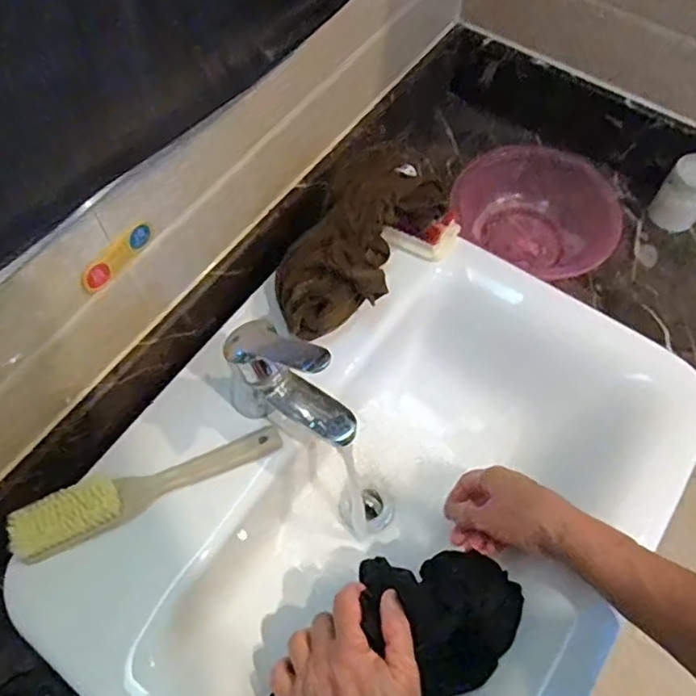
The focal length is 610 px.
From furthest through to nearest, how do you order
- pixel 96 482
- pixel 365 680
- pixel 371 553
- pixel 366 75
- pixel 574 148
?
pixel 574 148 → pixel 366 75 → pixel 371 553 → pixel 96 482 → pixel 365 680

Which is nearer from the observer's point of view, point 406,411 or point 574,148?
point 406,411

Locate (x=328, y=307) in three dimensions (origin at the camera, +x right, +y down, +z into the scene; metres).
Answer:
(-0.018, -0.038, 0.566)

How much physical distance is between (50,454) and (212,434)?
0.504 ft

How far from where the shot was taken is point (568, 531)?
456 millimetres

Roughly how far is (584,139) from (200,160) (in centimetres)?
54.5

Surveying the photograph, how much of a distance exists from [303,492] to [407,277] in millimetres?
251

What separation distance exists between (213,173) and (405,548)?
424 mm

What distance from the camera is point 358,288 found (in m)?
0.567

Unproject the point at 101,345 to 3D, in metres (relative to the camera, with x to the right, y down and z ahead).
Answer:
(-0.225, -0.002, 0.559)

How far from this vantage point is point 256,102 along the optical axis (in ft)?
1.845

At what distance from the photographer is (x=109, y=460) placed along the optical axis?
1.732ft

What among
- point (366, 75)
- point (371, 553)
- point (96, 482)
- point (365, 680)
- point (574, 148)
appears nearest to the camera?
point (365, 680)

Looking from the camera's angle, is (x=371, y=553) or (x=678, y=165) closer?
(x=371, y=553)

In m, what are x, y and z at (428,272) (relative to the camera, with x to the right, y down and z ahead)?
(0.085, -0.080, 0.647)

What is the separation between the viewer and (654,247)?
2.568ft

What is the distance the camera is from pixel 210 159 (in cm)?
55.5

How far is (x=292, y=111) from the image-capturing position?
0.615 meters

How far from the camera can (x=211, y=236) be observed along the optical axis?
2.027 feet

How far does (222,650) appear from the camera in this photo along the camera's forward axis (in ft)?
1.713

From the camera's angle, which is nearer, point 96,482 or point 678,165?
point 96,482

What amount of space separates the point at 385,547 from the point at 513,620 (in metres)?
0.172

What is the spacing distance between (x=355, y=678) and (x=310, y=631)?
0.067 metres
